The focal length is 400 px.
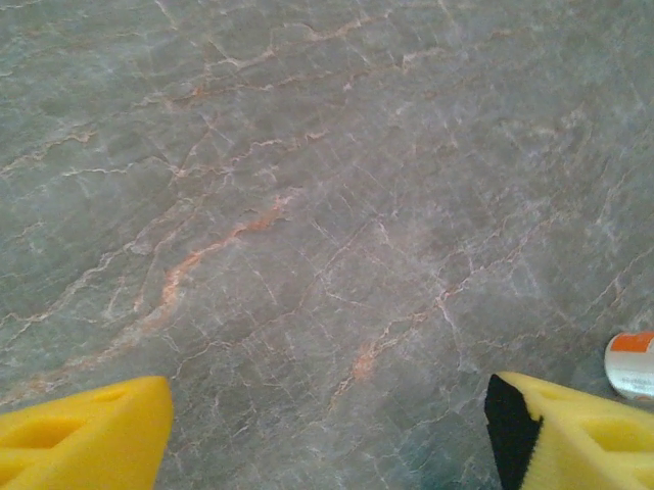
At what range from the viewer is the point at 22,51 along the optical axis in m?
0.222

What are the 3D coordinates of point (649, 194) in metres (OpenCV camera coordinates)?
(0.253, -0.040, 0.308)

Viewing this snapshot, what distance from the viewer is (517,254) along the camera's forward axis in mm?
268

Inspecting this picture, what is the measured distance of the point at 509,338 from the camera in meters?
0.252

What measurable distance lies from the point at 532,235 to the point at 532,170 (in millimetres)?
49

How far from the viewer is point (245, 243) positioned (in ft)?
0.746

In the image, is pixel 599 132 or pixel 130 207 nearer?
pixel 130 207

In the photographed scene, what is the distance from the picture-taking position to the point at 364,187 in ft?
0.827

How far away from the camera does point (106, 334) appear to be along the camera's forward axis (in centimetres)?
20.1

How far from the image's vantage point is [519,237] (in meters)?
0.271

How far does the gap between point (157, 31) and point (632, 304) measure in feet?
1.195

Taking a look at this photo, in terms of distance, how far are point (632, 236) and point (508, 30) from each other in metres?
0.183

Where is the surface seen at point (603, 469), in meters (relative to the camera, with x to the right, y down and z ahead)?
(0.044, 0.035, 0.063)

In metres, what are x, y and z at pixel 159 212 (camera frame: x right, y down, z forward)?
(-0.089, -0.018, 0.220)

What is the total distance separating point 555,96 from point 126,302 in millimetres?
332

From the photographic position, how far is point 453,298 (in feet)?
0.818

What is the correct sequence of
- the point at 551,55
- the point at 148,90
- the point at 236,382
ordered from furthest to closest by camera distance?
the point at 551,55 > the point at 148,90 > the point at 236,382

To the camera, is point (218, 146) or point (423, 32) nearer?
point (218, 146)

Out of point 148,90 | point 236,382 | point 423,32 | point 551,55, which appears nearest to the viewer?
point 236,382

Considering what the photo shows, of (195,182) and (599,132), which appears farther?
(599,132)

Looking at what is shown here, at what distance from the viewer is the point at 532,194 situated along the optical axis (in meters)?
0.282

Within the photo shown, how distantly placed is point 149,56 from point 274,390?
0.207 meters

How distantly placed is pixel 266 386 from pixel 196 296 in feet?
0.199
